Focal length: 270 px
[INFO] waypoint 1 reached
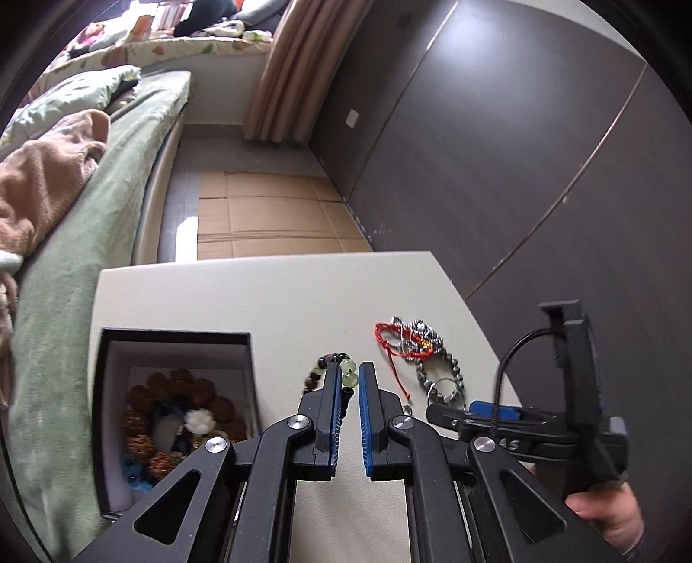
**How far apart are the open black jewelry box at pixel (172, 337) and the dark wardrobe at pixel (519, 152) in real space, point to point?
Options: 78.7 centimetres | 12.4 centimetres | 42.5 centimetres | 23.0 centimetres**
78.7 centimetres

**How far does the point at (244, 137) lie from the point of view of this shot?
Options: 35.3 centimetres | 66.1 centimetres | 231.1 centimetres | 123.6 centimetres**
123.6 centimetres

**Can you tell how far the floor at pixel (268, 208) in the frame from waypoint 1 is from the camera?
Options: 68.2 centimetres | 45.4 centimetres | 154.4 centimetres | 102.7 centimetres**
102.7 centimetres

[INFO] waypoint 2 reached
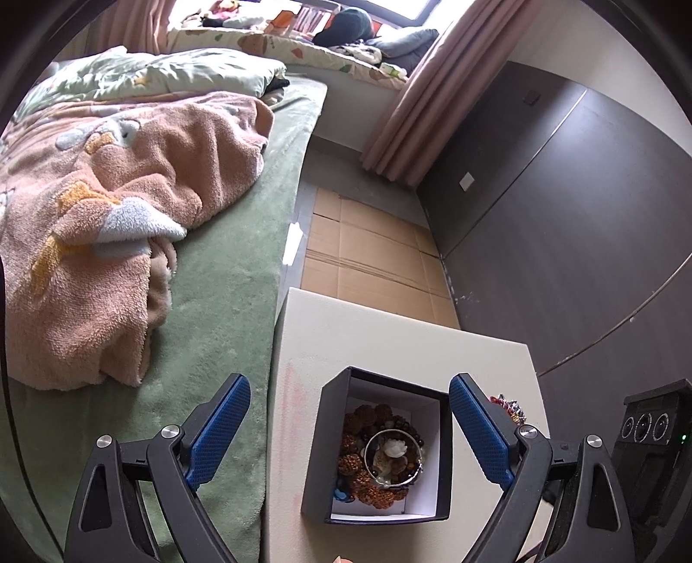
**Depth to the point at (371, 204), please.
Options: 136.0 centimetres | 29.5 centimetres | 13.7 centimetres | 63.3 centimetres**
136.0 centimetres

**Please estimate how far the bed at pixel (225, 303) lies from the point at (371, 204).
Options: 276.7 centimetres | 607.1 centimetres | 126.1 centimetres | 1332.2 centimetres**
126.1 centimetres

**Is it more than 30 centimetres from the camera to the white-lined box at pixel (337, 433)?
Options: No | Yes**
No

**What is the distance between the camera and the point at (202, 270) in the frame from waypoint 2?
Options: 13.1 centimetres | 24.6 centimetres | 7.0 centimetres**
24.6 centimetres

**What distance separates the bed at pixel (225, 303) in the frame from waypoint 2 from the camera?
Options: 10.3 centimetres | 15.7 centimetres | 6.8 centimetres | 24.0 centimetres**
24.0 centimetres

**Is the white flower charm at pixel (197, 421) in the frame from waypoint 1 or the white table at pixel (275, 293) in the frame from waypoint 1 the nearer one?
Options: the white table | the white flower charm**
the white flower charm

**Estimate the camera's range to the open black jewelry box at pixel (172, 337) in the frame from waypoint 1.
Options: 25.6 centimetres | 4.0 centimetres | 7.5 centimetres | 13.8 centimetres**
13.8 centimetres

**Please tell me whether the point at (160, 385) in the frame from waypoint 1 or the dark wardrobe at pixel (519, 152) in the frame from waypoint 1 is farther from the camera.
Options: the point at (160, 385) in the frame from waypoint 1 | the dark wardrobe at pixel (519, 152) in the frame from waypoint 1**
the dark wardrobe at pixel (519, 152) in the frame from waypoint 1

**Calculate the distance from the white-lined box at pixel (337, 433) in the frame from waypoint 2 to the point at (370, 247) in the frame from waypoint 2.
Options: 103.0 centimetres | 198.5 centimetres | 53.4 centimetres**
103.0 centimetres

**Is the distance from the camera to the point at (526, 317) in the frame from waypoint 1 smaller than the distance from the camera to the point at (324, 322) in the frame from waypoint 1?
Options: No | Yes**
No

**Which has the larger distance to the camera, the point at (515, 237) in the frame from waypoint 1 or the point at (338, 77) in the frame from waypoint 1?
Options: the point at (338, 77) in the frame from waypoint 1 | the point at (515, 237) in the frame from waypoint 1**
the point at (338, 77) in the frame from waypoint 1

